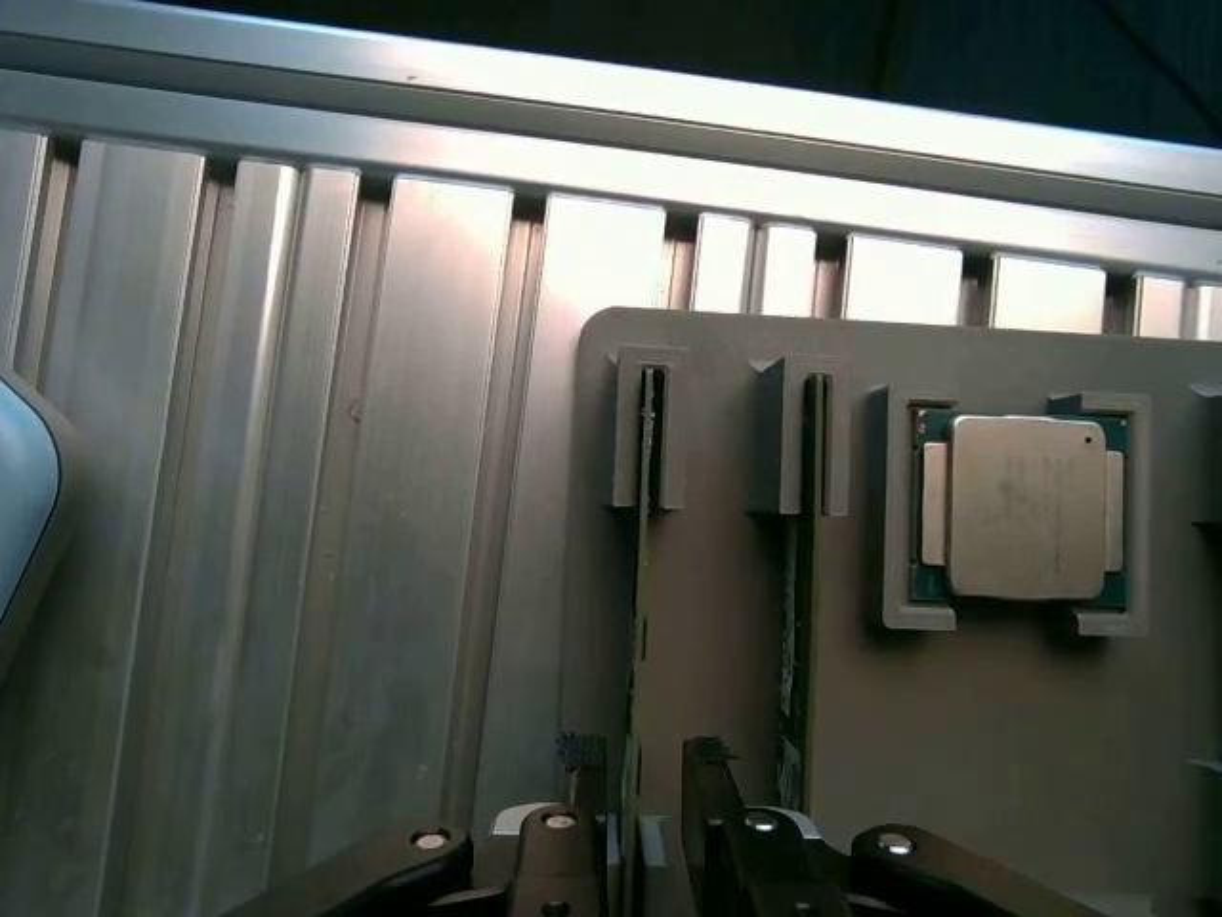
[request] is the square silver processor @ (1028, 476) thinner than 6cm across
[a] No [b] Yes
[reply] [b]
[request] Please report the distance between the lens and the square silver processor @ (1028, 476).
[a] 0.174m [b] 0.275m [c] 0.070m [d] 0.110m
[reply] [a]
